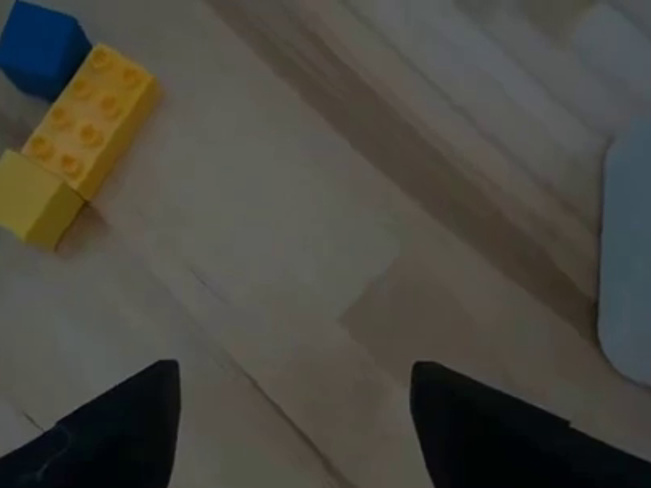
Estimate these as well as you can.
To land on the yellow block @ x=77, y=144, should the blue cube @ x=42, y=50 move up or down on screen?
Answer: down
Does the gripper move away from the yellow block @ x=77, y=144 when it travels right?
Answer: yes
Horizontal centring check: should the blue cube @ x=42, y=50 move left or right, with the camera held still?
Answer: right
